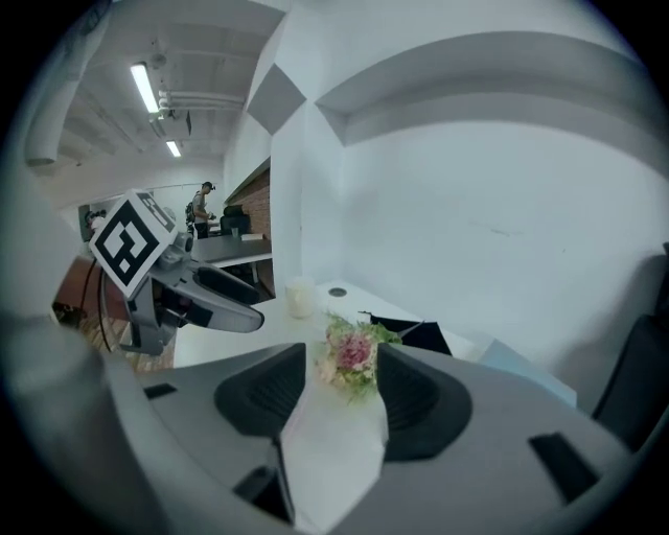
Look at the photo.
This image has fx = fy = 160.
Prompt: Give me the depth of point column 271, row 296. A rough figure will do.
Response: 73 in.

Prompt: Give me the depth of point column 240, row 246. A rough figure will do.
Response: 53 in.

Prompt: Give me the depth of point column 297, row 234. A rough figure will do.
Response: 25 in.

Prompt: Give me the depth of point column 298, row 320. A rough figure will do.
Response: 16 in.

